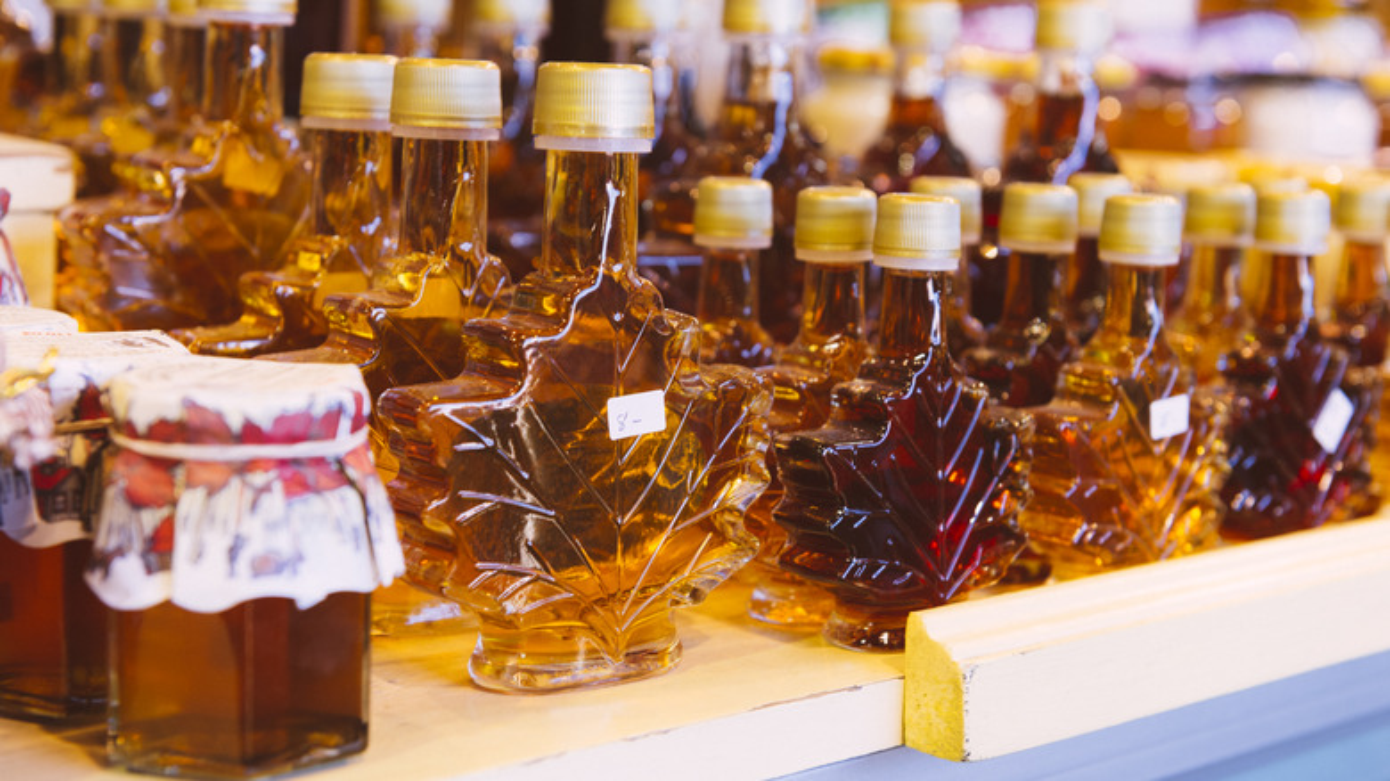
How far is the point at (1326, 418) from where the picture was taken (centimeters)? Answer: roughly 88.0 centimetres
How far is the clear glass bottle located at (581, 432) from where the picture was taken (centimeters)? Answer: roughly 65.7 centimetres
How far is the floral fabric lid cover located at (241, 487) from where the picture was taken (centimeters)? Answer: roughly 57.6 centimetres
